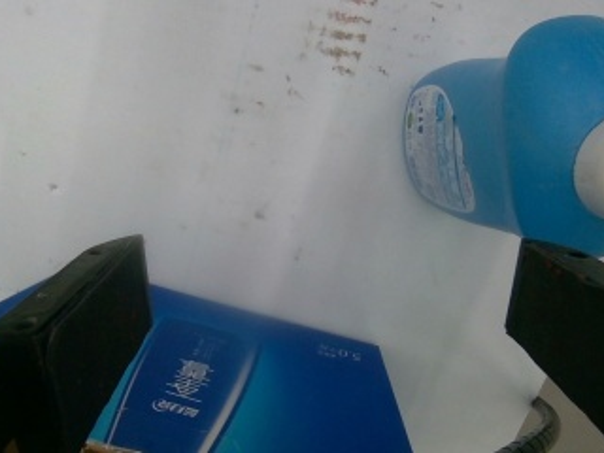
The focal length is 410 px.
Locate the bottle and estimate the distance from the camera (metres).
[489, 142], 0.157 m
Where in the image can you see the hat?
No hat in view, so I can't say.
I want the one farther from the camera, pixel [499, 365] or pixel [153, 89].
Probably pixel [499, 365].
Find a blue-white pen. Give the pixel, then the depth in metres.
There isn't a blue-white pen in this view.
